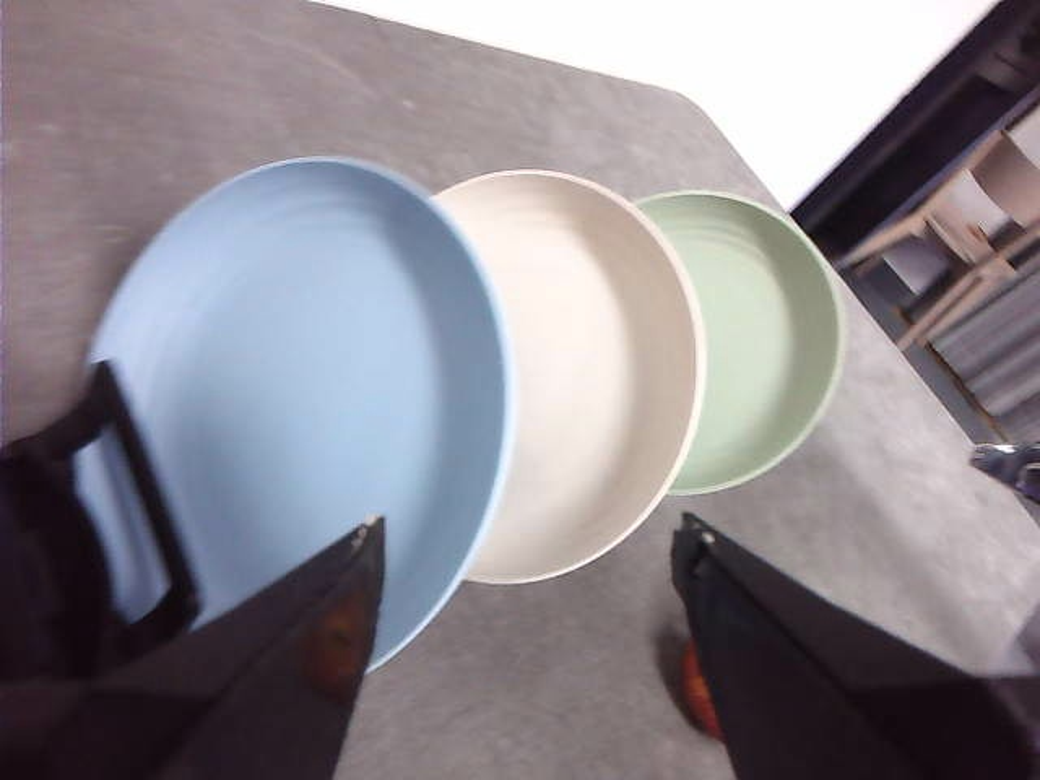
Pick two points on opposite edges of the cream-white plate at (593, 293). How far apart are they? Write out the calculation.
True size ≈ 18.5 cm
Edge pixels: (562, 175), (595, 558)
Size in pixels = √((595 - 562)² + (558 - 175)²) = 384 px
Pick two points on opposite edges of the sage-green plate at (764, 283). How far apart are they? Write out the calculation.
True size ≈ 18.0 cm
Edge pixels: (733, 196), (763, 470)
Size in pixels = √((763 - 733)² + (470 - 196)²) = 276 px
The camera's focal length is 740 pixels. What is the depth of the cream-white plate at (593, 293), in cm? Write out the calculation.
Distance from the camera = focal length × true size / size in pixels = 740 × 18.5 / 384 = 35.7 cm
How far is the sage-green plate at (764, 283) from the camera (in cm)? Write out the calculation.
Distance from the camera = focal length × true size / size in pixels = 740 × 18.0 / 276 = 48.3 cm
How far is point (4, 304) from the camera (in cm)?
36.3
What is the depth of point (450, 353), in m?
0.284
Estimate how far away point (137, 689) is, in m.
0.068
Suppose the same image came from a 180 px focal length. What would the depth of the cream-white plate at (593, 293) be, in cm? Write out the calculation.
Distance from the camera = focal length × true size / size in pixels = 180 × 18.5 / 384 = 8.7 cm
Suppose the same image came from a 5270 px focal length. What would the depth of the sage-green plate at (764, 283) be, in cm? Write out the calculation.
Distance from the camera = focal length × true size / size in pixels = 5270 × 18.0 / 276 = 343.7 cm
